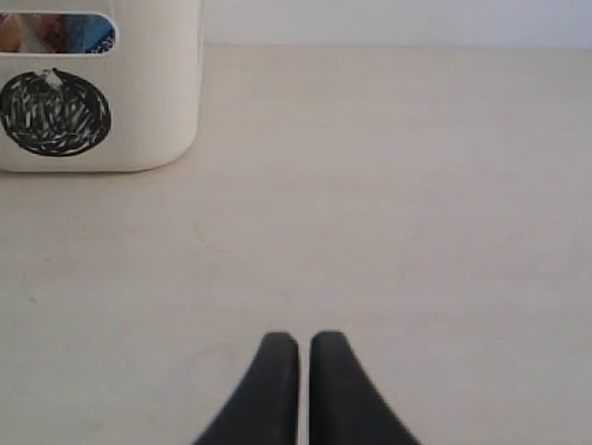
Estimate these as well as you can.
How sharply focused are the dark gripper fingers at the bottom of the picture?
They are blurry and out of focus.
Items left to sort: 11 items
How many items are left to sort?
There are 11 items left to sort.
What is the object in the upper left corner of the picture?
A white bin with a black scribbled circle
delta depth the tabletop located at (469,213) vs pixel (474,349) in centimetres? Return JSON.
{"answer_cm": 9.5}
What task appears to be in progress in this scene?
Possibly sorting items into a container
